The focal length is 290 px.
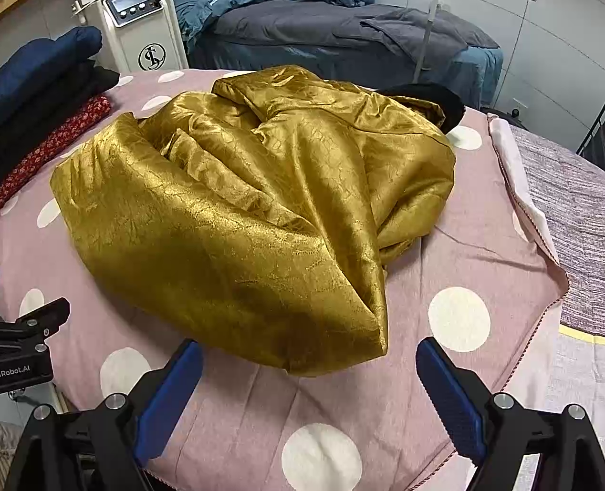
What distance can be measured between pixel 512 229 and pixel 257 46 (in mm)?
1229

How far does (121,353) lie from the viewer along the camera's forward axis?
24.2 cm

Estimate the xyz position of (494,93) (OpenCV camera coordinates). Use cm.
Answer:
(76.6, -62.8, 87.7)

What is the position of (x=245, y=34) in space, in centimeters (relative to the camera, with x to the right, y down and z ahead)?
(-25.7, -95.4, 105.2)

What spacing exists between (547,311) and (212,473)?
14.19 inches

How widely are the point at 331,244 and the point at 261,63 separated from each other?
1.232m

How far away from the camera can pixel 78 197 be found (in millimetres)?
210

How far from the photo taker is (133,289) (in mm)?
175

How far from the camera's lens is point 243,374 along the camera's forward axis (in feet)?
0.770

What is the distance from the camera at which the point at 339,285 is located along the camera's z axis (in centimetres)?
12.7

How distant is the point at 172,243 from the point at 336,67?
96.4 centimetres

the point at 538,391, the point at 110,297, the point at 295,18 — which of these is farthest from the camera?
the point at 295,18

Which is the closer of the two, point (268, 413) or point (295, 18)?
point (268, 413)

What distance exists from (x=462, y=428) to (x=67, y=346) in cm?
37.0

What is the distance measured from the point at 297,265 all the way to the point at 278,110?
0.200 metres

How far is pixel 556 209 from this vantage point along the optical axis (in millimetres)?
303

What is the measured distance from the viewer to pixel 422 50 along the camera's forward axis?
0.628 metres

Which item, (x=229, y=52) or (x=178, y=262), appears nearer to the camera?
(x=178, y=262)

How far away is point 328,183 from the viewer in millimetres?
209

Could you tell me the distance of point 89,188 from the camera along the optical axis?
193 mm

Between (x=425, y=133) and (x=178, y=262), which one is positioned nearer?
(x=178, y=262)

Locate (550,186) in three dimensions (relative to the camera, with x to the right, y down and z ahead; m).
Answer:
(0.386, -0.099, 0.328)

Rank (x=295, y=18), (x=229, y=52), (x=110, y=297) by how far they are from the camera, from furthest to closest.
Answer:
(x=229, y=52), (x=295, y=18), (x=110, y=297)
